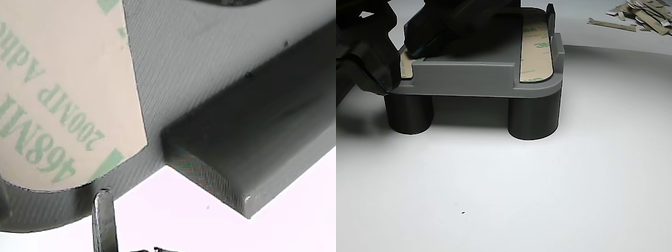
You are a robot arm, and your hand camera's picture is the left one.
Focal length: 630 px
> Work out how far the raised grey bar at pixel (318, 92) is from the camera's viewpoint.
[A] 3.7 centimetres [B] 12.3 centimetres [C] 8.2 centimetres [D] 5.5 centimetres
B
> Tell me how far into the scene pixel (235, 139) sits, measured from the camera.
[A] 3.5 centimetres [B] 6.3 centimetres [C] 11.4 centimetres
C
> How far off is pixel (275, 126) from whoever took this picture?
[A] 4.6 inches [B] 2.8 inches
A
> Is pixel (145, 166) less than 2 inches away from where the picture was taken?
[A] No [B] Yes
A
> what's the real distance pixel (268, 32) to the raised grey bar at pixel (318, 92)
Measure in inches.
0.6 inches.
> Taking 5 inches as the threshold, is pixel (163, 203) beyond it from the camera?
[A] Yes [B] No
A
